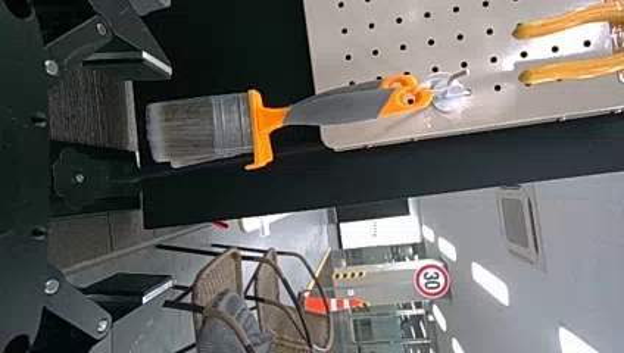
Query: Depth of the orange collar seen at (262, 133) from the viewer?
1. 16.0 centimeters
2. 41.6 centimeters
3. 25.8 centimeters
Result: 3.
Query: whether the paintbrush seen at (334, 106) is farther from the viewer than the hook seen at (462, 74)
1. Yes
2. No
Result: 2.
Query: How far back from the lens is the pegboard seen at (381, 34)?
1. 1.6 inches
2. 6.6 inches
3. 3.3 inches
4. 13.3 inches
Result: 4.
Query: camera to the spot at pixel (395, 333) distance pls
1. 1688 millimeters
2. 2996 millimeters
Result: 2.
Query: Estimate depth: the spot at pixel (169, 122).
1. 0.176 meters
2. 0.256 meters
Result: 2.
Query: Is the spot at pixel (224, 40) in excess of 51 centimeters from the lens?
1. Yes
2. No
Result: 2.
